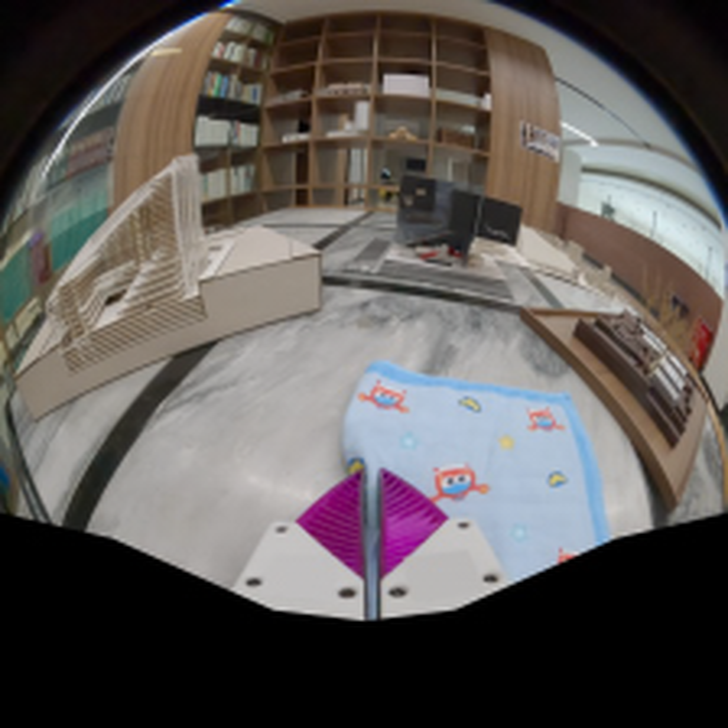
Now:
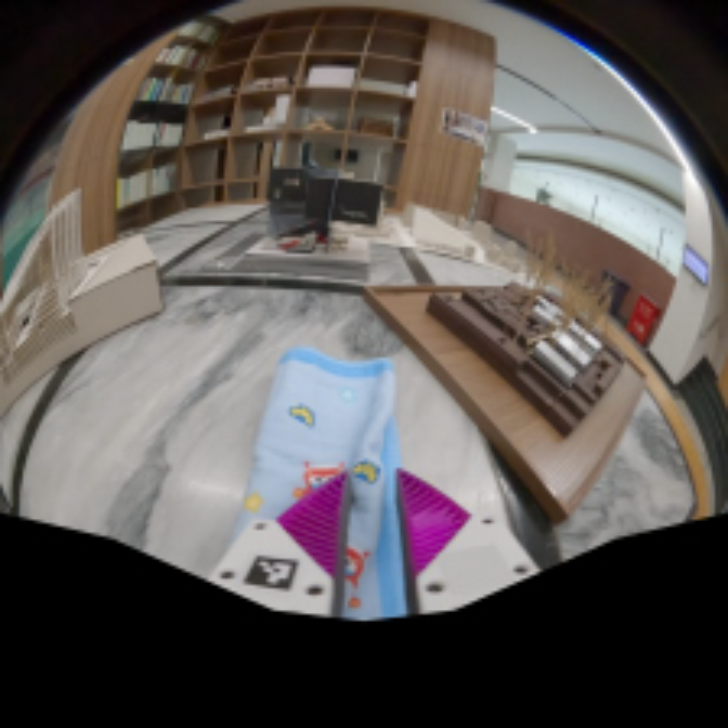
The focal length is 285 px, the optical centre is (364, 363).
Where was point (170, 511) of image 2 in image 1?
hidden
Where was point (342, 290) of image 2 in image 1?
[500, 308]
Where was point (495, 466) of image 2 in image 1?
[640, 469]
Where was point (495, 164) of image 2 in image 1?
[563, 177]
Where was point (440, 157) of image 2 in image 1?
[522, 172]
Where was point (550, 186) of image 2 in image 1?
[613, 200]
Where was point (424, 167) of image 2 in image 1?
[507, 181]
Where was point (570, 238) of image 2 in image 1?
[637, 257]
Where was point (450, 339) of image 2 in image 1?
[597, 362]
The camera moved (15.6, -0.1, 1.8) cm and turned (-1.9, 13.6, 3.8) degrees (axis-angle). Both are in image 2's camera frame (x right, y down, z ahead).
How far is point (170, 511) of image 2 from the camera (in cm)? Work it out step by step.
In image 1: hidden, so can't triangulate
Depth ≈ 15.4 cm
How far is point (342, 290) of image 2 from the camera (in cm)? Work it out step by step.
In image 1: (500, 308)
Lens distortion: too large to triangulate
Depth ≈ 48.7 cm
